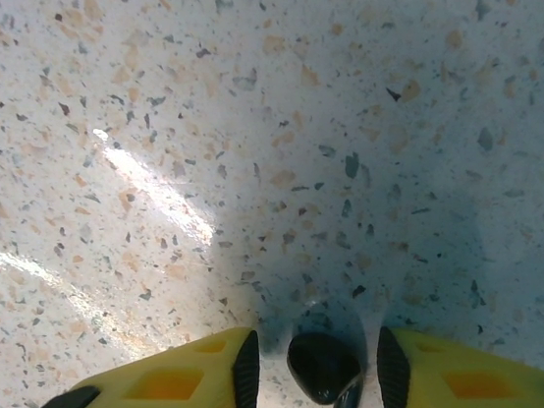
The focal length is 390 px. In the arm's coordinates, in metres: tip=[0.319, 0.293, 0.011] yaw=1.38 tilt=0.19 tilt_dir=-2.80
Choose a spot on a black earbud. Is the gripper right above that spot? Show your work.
Black earbud: pixel (323, 366)
Going straight down, the gripper lands at: (318, 345)
Offset right in the picture ≈ 0.001 m
Offset up in the picture ≈ -0.002 m
Picture right, in the arm's axes = (cos(yaw), sin(yaw)) = (cos(1.38), sin(1.38)) = (0.190, 0.982)
Picture up, in the arm's axes = (-sin(yaw), cos(yaw)) = (-0.982, 0.190)
Move = offset right * picture right + offset up * picture up = 0.001 * (0.190, 0.982) + (-0.002) * (-0.982, 0.190) = (0.002, 0.001) m
Target = tip + move = (0.319, 0.293) + (0.002, 0.001) = (0.321, 0.294) m
Length of the move = sqrt(0.002^2 + 0.001^2) = 0.002 m
Lined up (within 0.02 m)? 0.002 < 0.02, so yes
